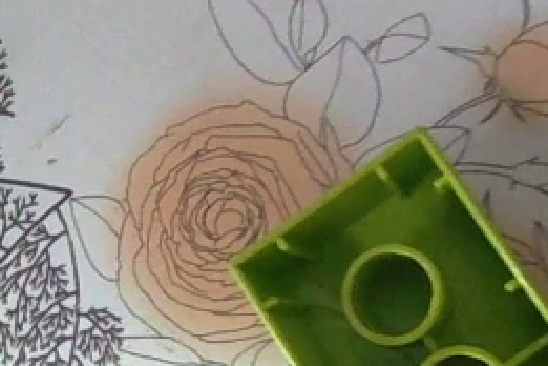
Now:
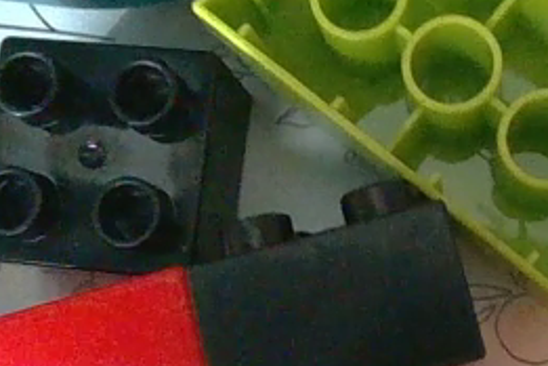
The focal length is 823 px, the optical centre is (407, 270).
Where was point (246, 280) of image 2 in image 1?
moved
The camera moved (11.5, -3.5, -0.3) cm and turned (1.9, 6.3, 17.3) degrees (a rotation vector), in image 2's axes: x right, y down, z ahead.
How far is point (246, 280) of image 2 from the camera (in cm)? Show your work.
Same point in image 1: it moved, so can't triangulate
Estimated depth: about 9.6 cm
